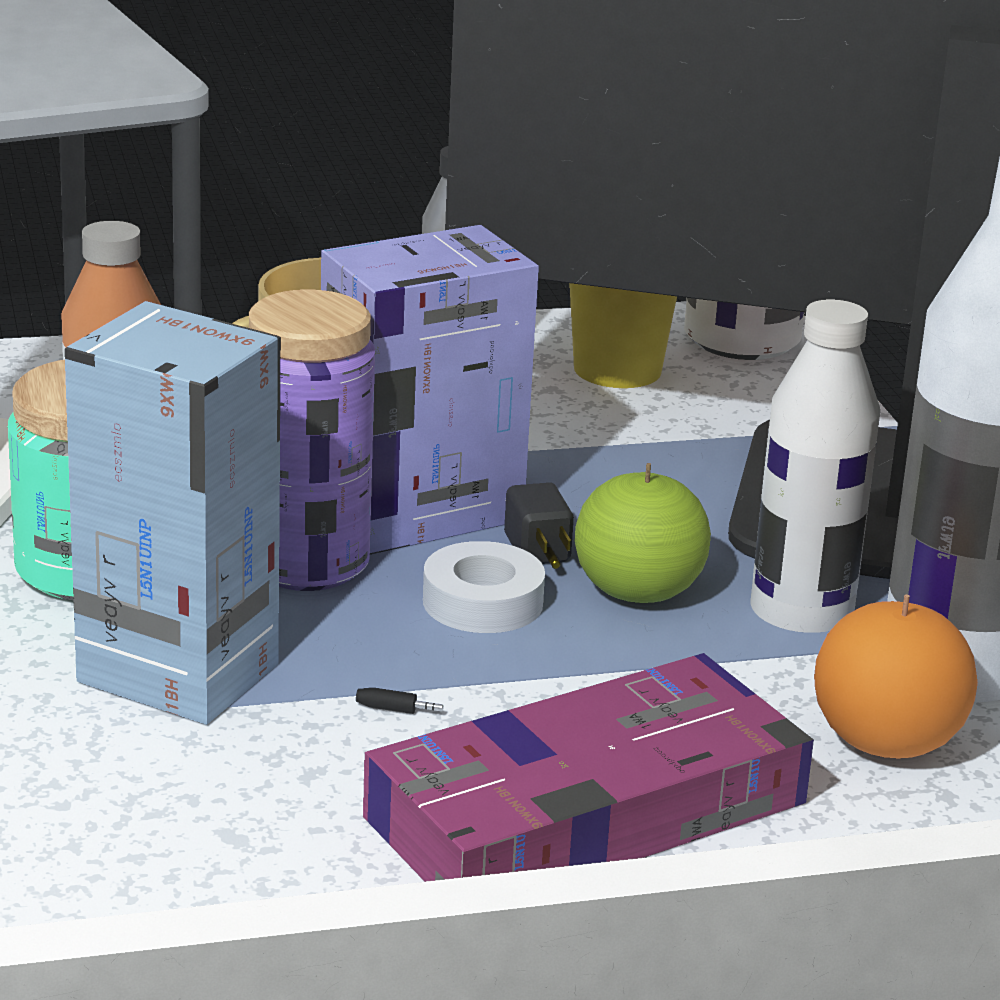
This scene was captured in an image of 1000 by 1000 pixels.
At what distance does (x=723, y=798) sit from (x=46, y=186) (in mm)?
2581

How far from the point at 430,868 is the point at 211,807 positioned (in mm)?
113

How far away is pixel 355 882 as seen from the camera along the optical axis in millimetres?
1078

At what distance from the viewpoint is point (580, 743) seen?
1117mm

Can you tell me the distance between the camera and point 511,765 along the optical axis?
3.605 ft

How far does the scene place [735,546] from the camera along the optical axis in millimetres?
1356

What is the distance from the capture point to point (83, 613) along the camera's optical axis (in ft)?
3.894

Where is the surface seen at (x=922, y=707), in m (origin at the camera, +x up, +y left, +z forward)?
(-0.095, -0.193, 1.145)

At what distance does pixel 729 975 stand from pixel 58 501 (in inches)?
19.63

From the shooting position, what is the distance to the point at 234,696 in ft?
3.926

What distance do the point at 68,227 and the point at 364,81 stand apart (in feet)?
3.846

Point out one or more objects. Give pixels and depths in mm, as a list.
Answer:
- plug (393,700): 1194 mm
- box (588,775): 1095 mm

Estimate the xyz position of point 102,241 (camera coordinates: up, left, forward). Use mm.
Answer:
(134, 206, 1301)

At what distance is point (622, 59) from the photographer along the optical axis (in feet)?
4.337

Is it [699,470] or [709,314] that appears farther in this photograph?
[709,314]

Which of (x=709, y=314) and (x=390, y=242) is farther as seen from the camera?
(x=709, y=314)

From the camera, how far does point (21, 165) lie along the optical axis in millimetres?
3591

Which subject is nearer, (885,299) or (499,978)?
(499,978)
